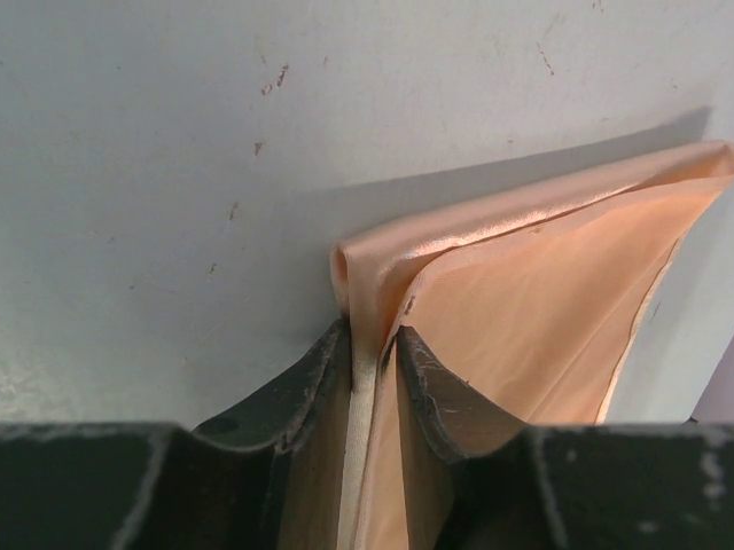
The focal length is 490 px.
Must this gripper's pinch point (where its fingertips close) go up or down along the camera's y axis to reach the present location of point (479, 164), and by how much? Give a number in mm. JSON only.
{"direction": "up", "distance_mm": 55}

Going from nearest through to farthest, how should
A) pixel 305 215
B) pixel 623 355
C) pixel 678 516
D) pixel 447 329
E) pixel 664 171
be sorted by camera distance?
pixel 678 516 < pixel 305 215 < pixel 447 329 < pixel 664 171 < pixel 623 355

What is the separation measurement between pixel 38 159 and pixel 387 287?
0.089 meters

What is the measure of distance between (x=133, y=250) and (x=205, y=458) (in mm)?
74

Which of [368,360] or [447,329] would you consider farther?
[447,329]

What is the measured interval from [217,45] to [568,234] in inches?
6.05

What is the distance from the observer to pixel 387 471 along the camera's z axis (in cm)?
19.3

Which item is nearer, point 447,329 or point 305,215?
point 305,215

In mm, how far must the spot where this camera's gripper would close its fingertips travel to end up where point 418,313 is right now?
21

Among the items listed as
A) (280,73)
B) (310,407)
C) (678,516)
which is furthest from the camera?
(280,73)

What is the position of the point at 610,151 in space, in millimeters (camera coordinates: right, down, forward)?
(105, -53, 210)

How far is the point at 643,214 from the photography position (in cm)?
22.7

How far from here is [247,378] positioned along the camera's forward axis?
0.138 m

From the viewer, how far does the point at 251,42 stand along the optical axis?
9.9 centimetres

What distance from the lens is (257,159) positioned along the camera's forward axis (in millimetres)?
111

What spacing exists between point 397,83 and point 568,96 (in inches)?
3.21

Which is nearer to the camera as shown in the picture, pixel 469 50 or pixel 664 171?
pixel 469 50

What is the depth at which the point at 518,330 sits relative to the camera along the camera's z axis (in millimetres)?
217

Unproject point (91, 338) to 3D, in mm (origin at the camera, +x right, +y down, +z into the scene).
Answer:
(-59, 14, 105)

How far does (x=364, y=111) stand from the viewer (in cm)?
12.3

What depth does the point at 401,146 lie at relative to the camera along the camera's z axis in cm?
13.6

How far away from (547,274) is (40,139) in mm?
182

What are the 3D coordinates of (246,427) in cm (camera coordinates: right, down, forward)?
(-1.8, 2.3, 7.4)

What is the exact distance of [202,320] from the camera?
0.395ft

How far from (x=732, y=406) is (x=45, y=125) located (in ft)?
2.692

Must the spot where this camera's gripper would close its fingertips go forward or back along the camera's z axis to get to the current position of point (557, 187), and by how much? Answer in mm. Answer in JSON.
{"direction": "forward", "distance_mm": 35}

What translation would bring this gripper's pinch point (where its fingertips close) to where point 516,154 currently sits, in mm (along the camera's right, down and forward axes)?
(52, -61, 21)
